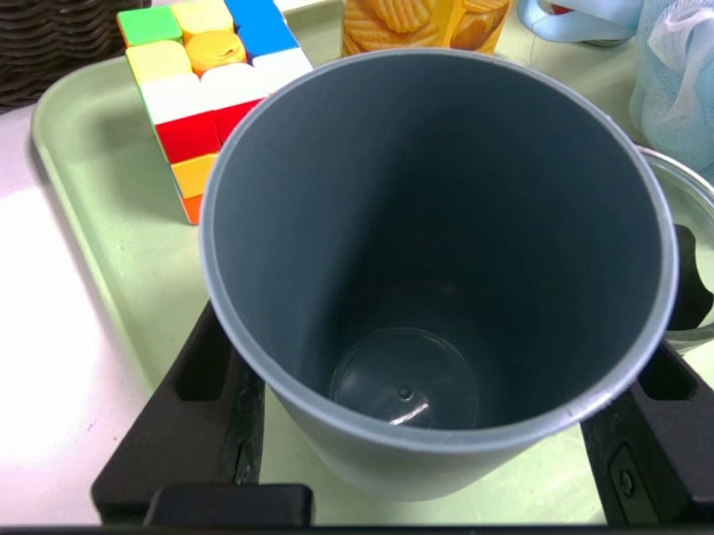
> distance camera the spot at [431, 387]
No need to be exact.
15 centimetres
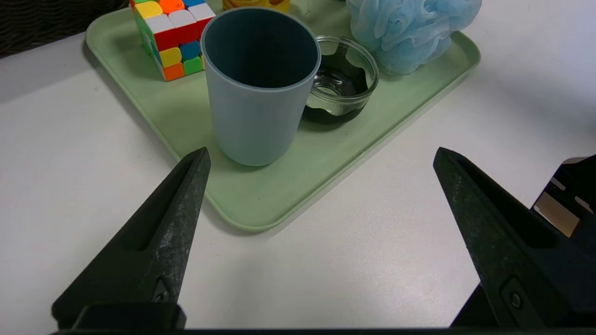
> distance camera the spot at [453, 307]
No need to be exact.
24 centimetres
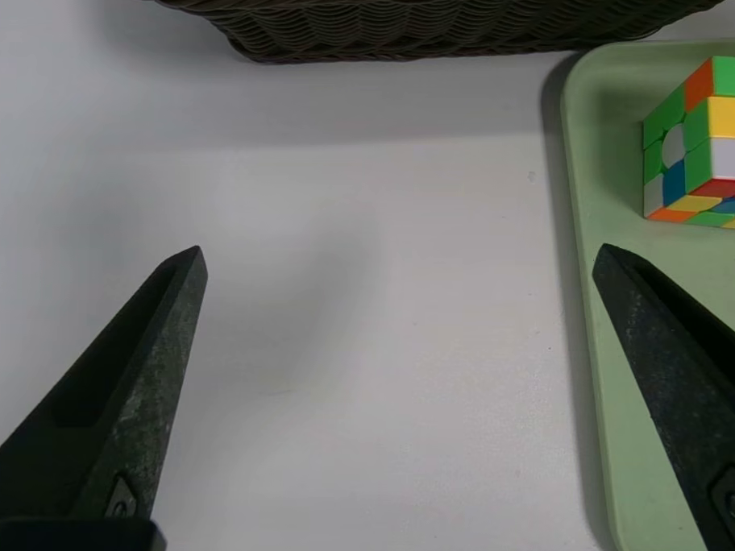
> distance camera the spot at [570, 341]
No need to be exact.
26 centimetres
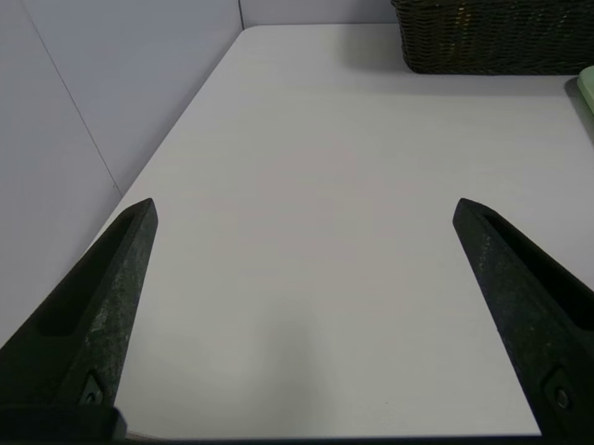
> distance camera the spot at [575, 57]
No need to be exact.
44 centimetres
